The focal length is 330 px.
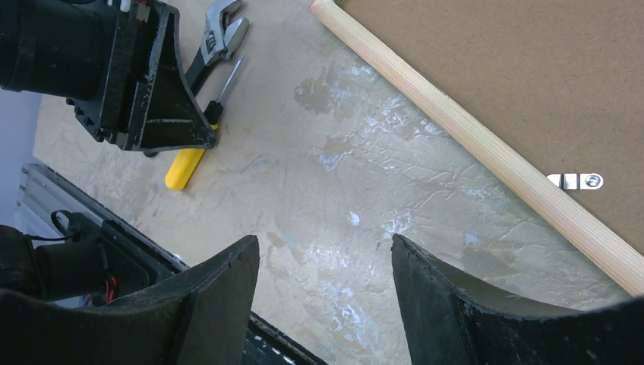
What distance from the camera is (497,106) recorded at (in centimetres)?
17.8

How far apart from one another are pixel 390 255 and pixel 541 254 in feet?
0.28

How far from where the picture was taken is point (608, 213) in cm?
15.2

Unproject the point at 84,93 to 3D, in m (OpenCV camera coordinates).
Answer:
(-0.153, -0.059, 0.204)

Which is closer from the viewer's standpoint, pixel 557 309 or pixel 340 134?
pixel 557 309

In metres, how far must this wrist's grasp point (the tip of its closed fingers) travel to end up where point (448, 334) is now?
0.08

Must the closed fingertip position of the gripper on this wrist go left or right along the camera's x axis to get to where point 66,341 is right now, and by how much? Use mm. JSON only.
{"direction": "left", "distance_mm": 34}

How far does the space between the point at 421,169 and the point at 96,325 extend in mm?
188

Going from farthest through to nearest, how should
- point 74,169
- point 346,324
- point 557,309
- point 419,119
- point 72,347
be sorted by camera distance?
point 74,169 → point 346,324 → point 419,119 → point 557,309 → point 72,347

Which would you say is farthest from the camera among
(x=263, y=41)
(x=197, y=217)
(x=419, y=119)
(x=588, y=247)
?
(x=197, y=217)

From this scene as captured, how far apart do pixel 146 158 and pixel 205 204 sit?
11.2 cm

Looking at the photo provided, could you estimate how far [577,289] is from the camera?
0.541ft

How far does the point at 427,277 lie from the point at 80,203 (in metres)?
0.50

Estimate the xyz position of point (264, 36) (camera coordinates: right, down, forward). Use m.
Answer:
(-0.054, -0.128, 0.279)

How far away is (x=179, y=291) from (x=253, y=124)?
218mm

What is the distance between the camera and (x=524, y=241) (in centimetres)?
17.8

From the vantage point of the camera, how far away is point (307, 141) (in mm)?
253

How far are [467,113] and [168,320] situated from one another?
0.17 metres

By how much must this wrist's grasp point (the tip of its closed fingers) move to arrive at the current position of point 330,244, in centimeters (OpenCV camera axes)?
(0.4, 1.5, 9.2)

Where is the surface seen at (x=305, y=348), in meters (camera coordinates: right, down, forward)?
(-0.017, 0.123, 0.251)

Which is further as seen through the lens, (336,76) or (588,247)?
(336,76)

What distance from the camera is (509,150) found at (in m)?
0.17

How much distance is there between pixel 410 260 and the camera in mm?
116

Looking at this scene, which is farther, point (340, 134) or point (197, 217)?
point (197, 217)

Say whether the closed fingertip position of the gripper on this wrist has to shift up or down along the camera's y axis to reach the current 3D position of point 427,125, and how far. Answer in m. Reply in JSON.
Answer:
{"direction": "up", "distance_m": 0.065}

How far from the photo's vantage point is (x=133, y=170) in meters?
0.38

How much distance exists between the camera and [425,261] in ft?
0.35
